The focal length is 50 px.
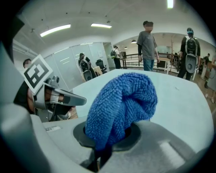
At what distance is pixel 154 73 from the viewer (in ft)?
1.467

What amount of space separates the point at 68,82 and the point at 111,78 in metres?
3.229

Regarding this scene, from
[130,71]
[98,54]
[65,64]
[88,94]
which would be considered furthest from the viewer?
[98,54]

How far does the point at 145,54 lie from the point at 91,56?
10.541 feet

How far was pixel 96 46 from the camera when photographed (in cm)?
299.1

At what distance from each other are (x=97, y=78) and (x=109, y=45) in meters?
4.487

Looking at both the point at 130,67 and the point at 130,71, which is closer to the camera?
the point at 130,71

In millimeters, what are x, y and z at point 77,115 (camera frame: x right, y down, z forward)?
(-169, 155, 236)

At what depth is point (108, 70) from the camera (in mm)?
4156

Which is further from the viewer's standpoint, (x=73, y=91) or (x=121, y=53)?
(x=121, y=53)

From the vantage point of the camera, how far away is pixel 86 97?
36.0 centimetres

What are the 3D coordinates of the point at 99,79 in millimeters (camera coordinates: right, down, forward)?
(-112, -88, 625)

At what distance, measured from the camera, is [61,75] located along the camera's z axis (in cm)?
229.4

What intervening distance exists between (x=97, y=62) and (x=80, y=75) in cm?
139.0

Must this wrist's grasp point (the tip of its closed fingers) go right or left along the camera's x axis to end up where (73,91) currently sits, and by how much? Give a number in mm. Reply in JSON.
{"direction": "left", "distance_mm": 385}

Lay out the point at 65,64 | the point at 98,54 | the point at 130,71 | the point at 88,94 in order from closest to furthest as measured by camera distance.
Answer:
the point at 88,94
the point at 130,71
the point at 65,64
the point at 98,54

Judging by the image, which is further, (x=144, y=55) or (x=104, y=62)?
(x=104, y=62)

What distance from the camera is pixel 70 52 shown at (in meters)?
2.222

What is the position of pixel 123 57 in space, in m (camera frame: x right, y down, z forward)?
(0.969, -1.875, 2.887)

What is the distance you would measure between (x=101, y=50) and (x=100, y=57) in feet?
1.836

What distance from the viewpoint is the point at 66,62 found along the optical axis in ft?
7.451

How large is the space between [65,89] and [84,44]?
3.050 metres

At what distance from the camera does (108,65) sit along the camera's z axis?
13.176 ft

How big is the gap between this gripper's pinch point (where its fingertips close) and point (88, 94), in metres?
0.324

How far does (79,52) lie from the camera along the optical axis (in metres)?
2.525

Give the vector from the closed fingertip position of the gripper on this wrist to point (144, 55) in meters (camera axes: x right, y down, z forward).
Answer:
(0.810, -0.742, 0.766)
